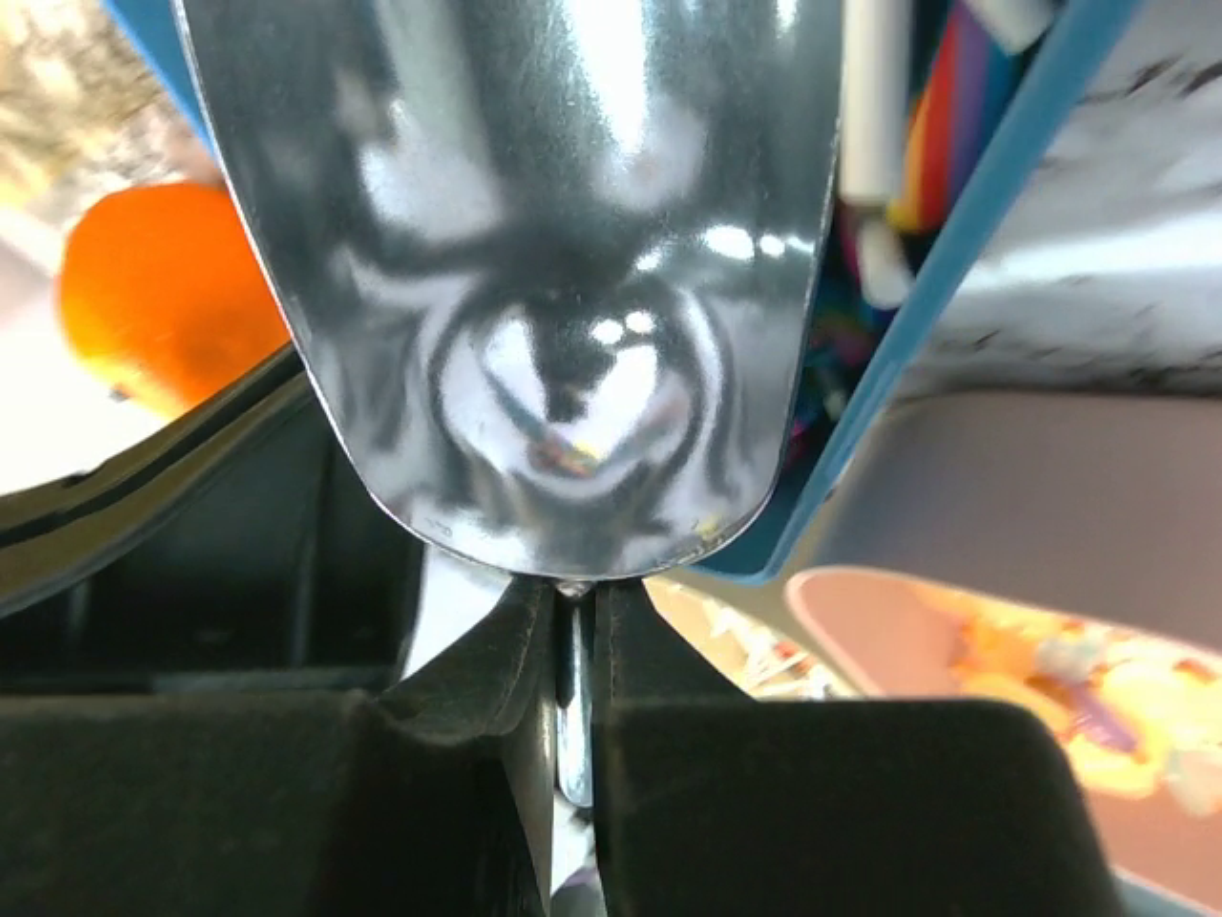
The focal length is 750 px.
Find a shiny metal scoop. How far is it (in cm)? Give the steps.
Pixel: (537, 218)
Opposite edges: (275, 289), (810, 289)
Size in pixels = 810 - 275 = 535 px
Actual size ≈ 6.3 cm
Distance = focal length × actual size / size in pixels = 750 × 6.3 / 535 = 8.8 cm
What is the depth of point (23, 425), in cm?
56.3
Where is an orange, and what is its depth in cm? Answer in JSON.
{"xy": [167, 304], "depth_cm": 20.5}
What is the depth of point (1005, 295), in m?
0.116
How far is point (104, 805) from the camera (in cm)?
3.1
